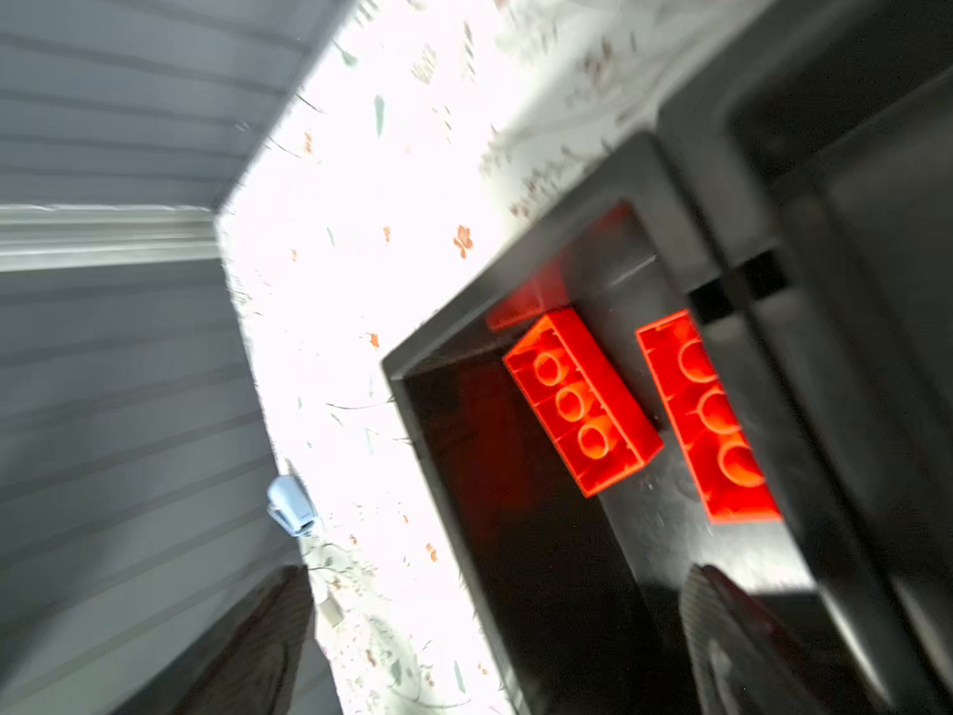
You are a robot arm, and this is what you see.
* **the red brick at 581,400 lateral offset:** 0.030 meters right.
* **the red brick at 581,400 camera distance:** 0.169 meters.
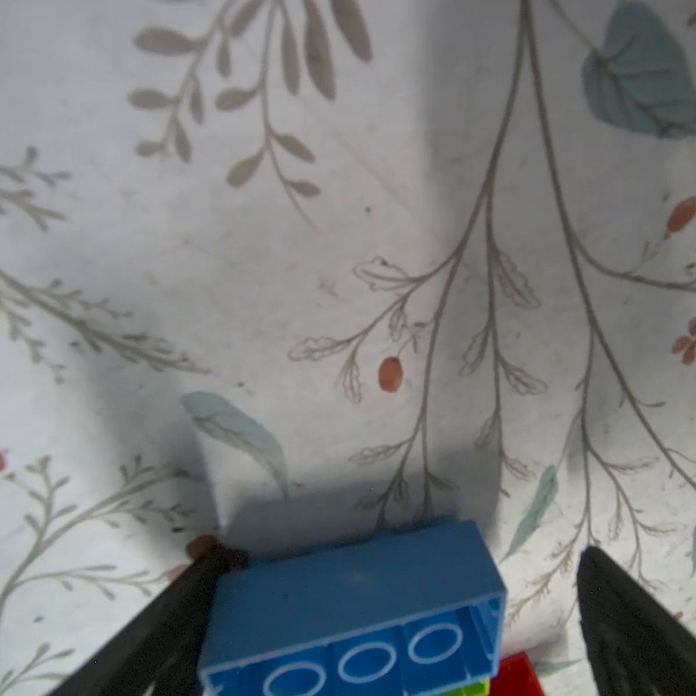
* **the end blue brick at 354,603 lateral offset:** 0.009 meters left.
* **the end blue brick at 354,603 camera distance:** 0.082 meters.
